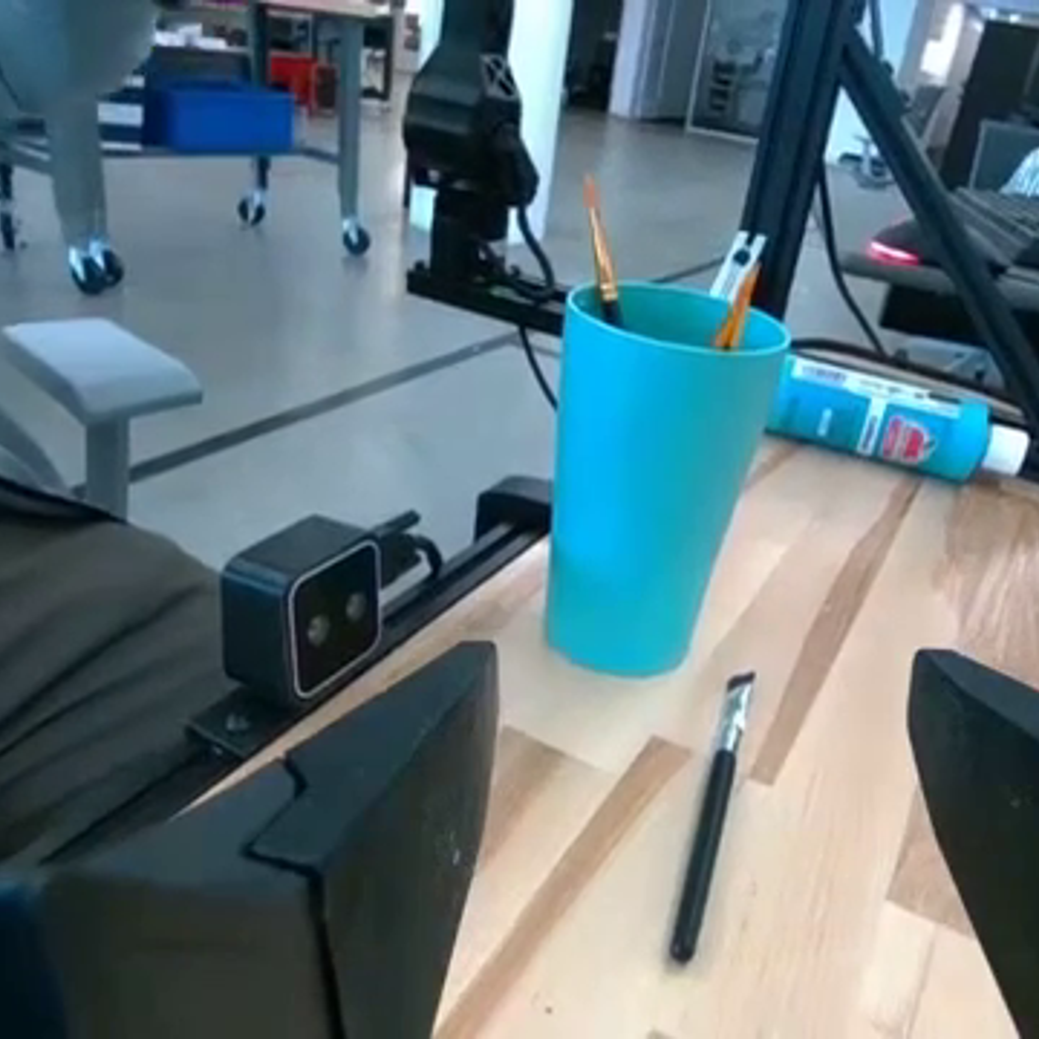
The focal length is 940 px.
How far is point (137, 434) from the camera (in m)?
2.223
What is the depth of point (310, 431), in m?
2.394
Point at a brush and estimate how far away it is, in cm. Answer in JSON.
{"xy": [708, 821], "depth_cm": 28.3}
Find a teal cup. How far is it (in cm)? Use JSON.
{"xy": [647, 477], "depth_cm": 30.8}
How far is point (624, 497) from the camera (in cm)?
31.4
